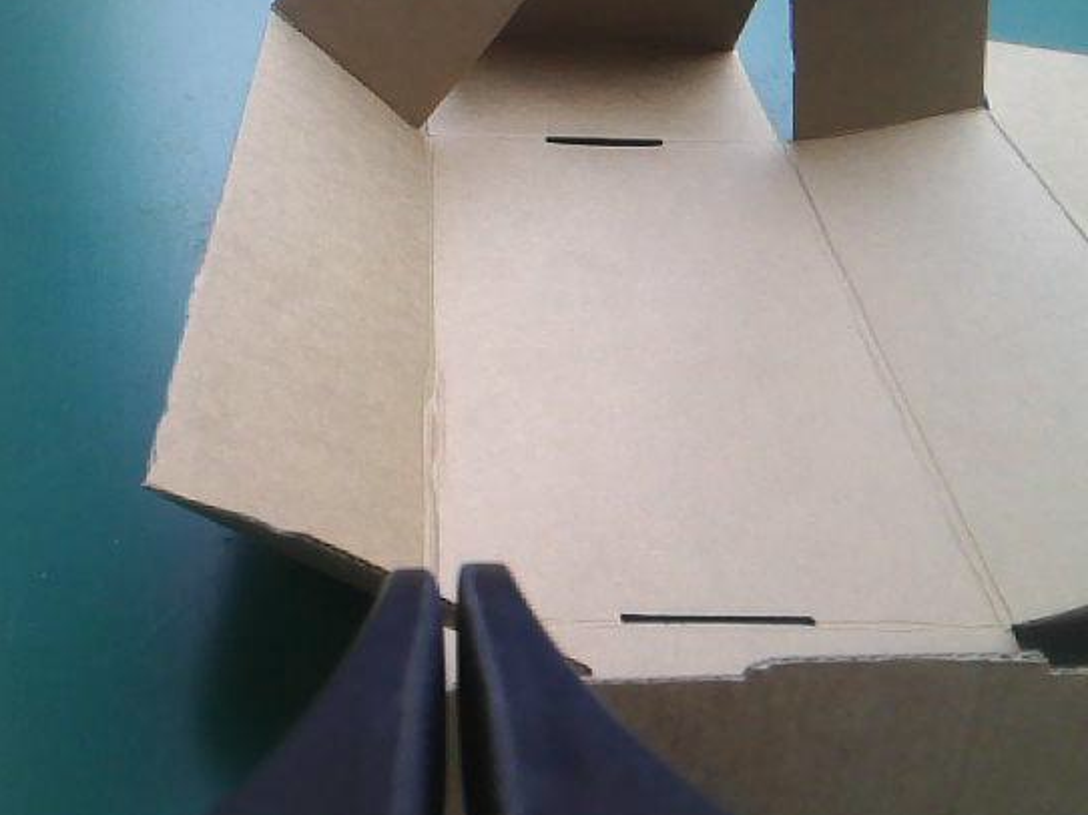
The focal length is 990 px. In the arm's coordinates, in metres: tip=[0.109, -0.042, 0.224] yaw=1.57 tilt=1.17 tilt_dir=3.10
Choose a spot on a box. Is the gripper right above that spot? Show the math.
Box: pixel (667, 366)
Going straight down, the gripper lands: below the image
Gap right in the image ~ 0.108 m
Gap up in the image ~ 0.221 m
Image right, in the arm's axes = (cos(yaw), sin(yaw)) = (cos(1.57), sin(1.57)) = (0.001, 1.000)
Image up, in the arm's axes = (-sin(yaw), cos(yaw)) = (-1.000, 0.001)
Move = gap right * image right + gap up * image up = 0.108 * (0.001, 1.000) + 0.221 * (-1.000, 0.001) = (-0.221, 0.108) m
Target = tip + move = (0.109, -0.042) + (-0.221, 0.108) = (-0.112, 0.066) m
Distance to move = sqrt((-0.221)**2 + 0.108**2) = 0.246 m
Lined up (within 0.02 m)? 0.246 >= 0.02, so no
